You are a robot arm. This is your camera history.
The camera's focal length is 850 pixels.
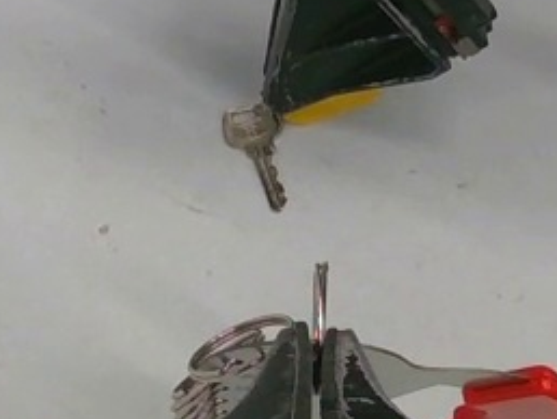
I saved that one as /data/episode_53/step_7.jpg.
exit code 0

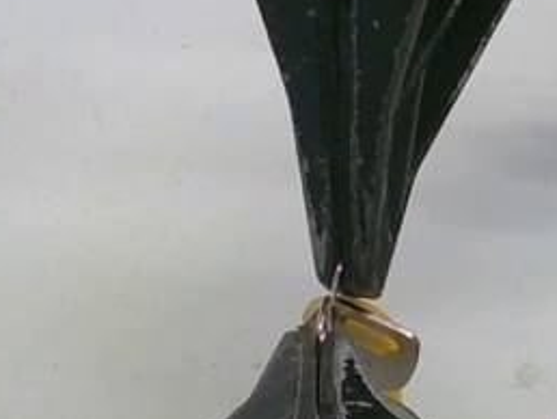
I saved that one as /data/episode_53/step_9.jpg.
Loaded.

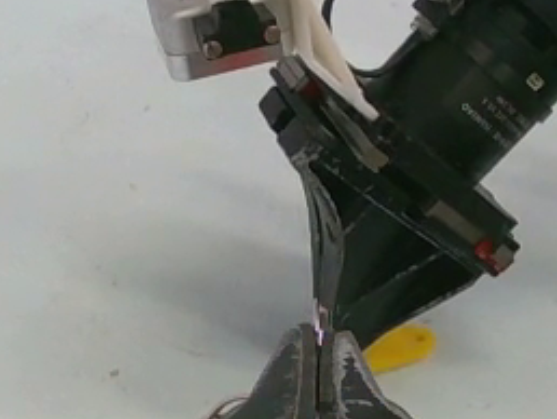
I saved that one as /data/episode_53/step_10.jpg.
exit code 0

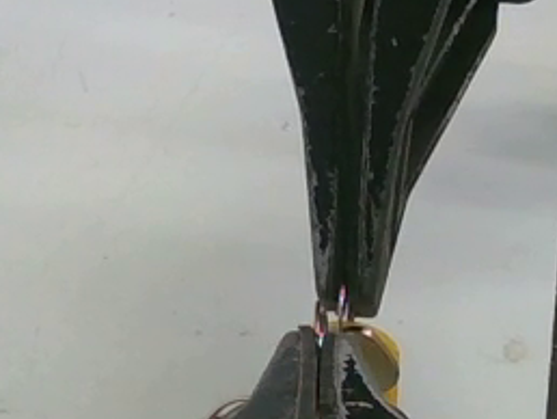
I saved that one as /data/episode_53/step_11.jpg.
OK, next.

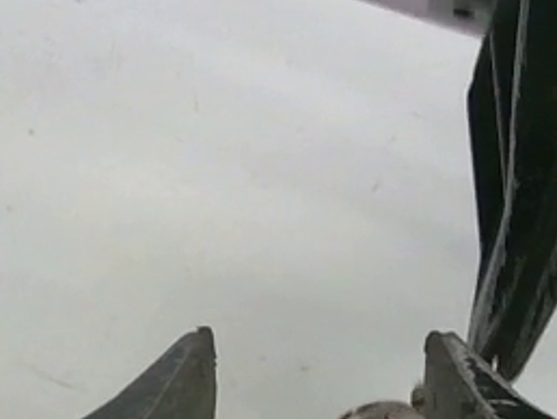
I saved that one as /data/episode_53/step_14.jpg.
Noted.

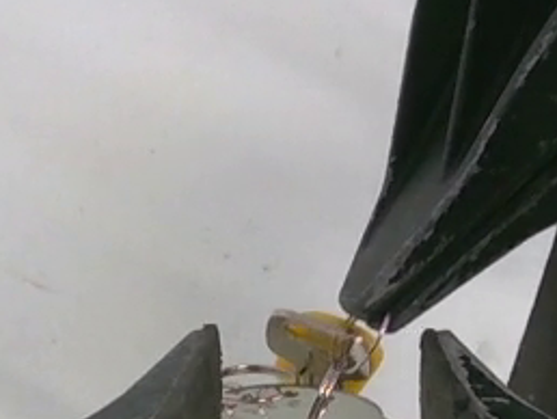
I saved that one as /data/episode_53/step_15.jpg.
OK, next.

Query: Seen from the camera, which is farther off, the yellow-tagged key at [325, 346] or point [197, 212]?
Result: point [197, 212]
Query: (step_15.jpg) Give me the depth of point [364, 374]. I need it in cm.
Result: 18.7
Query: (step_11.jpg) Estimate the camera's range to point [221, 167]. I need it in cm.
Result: 47.2
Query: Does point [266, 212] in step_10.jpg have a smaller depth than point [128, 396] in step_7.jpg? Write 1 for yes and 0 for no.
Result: 0
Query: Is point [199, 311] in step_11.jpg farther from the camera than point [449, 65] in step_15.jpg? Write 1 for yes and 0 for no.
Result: 1
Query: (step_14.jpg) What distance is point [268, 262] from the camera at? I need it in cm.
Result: 44.8
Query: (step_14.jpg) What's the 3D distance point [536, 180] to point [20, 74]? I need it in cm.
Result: 47.2
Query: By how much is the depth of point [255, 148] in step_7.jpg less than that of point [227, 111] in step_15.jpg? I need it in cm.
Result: 11.4
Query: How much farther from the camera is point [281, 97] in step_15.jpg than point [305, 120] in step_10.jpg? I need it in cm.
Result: 19.4
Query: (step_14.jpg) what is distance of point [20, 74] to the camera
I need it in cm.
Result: 57.3
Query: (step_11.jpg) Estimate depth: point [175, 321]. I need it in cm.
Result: 38.5
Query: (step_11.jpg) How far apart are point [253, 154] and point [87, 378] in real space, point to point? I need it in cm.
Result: 17.1
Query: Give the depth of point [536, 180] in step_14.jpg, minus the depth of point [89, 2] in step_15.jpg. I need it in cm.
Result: -32.5
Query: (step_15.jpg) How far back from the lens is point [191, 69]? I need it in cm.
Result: 48.1
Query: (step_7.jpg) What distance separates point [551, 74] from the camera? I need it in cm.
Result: 37.0
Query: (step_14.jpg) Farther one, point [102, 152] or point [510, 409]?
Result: point [102, 152]
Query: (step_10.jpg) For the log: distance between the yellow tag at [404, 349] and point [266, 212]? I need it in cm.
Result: 11.8
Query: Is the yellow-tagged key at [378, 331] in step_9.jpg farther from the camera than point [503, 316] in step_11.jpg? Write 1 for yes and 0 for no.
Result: 0
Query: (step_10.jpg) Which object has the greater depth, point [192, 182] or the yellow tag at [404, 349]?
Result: point [192, 182]
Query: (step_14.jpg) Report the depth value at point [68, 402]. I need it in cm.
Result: 35.8
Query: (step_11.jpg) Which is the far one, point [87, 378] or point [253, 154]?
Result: point [253, 154]
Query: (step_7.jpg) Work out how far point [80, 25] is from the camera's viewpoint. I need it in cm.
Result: 39.1
